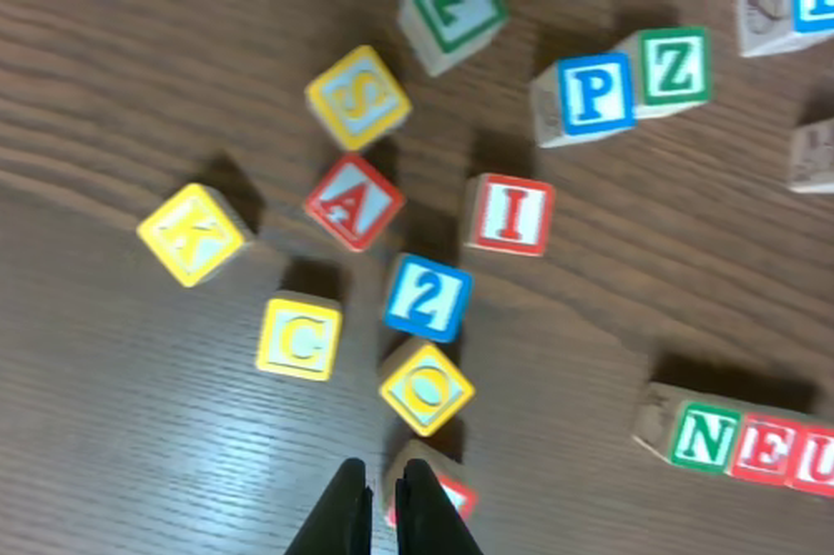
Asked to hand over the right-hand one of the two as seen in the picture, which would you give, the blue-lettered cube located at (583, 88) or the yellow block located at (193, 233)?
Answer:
the blue-lettered cube
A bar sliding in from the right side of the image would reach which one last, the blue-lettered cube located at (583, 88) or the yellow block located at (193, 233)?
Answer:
the yellow block
